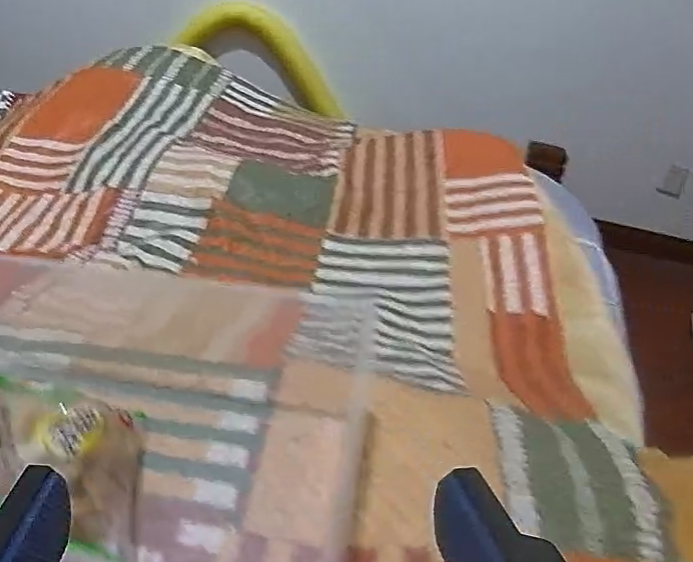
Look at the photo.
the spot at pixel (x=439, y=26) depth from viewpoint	4.9ft
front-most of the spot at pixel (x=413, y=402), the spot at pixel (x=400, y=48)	the spot at pixel (x=413, y=402)
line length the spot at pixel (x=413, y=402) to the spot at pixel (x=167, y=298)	0.5ft
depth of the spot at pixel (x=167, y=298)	1.0ft
